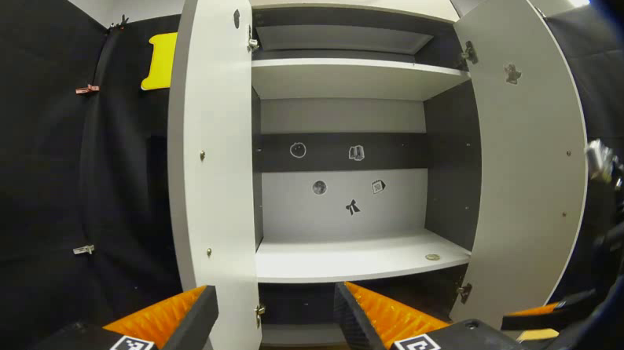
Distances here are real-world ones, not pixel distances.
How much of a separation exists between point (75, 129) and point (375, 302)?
1.074m

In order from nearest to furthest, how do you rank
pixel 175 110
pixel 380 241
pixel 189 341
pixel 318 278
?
1. pixel 189 341
2. pixel 175 110
3. pixel 318 278
4. pixel 380 241

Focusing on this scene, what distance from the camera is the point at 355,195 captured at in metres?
0.715

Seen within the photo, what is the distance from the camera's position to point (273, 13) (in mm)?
430

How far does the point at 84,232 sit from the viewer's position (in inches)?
25.47

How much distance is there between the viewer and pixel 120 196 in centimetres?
77.1

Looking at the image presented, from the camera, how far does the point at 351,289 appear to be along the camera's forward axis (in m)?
0.136

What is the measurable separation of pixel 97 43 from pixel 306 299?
138.2 cm

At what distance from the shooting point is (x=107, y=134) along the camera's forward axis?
29.02 inches

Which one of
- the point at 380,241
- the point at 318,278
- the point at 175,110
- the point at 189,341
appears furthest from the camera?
the point at 380,241

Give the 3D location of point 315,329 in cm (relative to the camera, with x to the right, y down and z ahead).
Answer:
(2.3, 40.3, 47.9)

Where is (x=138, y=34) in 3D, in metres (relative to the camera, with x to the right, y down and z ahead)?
(-0.750, -0.733, 0.757)

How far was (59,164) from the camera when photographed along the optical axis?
1.771 feet

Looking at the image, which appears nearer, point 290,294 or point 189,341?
point 189,341

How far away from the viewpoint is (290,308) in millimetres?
563

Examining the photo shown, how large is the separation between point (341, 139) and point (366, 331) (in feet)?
2.138

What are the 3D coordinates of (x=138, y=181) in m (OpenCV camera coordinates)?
(-0.655, 0.033, 0.793)

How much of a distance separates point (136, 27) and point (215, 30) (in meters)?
1.064

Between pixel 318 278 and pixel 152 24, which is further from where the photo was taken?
pixel 152 24

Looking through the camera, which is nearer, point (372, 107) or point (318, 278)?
point (318, 278)

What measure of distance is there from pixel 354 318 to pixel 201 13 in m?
0.272

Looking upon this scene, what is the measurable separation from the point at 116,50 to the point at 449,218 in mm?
1420

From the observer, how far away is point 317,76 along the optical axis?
508 millimetres
